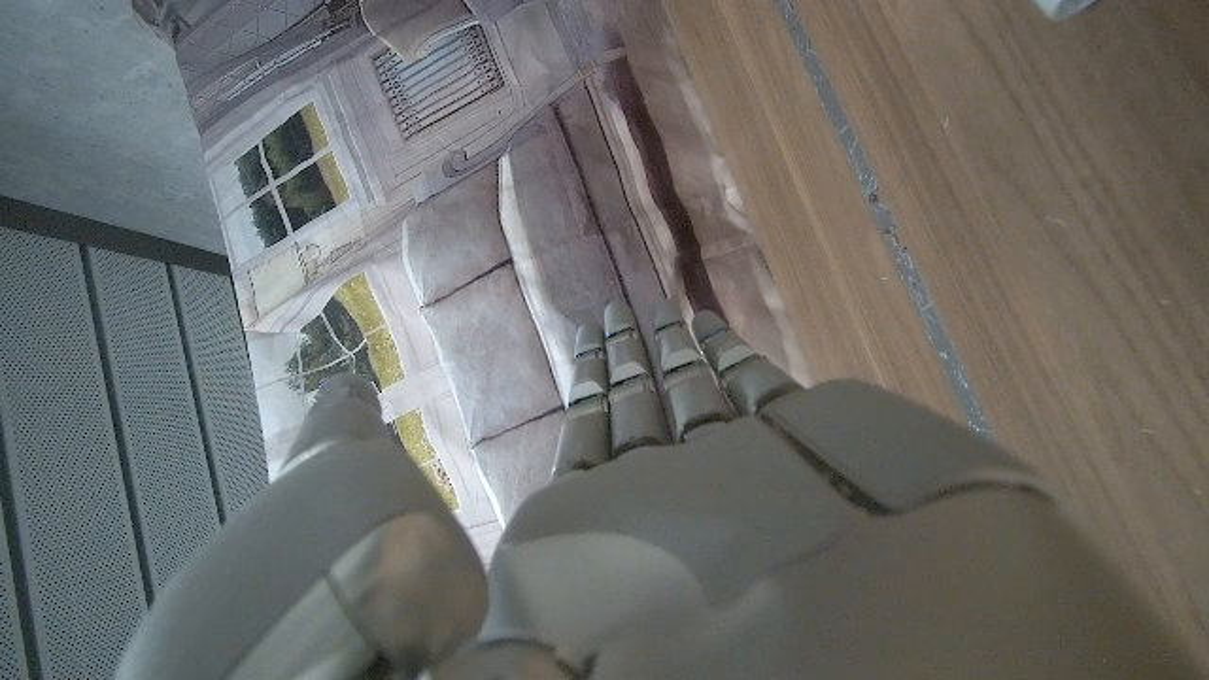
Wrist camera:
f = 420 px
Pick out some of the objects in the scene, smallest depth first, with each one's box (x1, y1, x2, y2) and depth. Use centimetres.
gray perforated panel: [91, 249, 217, 589]; 116.4 cm
gray perforated panel: [172, 266, 266, 516]; 138.4 cm

